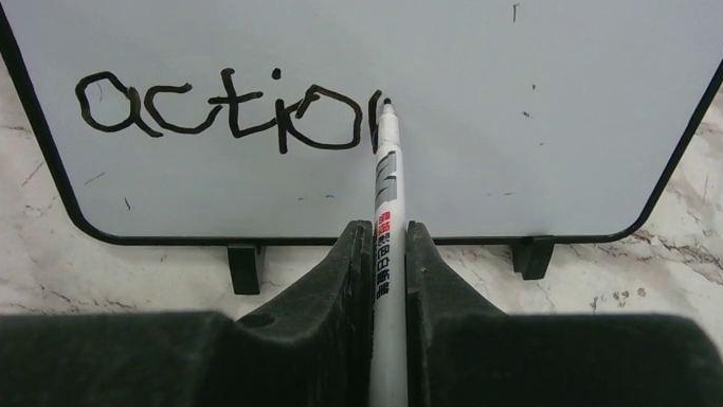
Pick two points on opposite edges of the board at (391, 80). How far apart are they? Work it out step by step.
Real size ≈ 30.0 cm
Edges: (14, 80), (721, 80)
Apparent size = 721 - 14 = 707 px
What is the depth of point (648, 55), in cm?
20.0
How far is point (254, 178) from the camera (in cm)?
21.5
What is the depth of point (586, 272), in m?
0.290
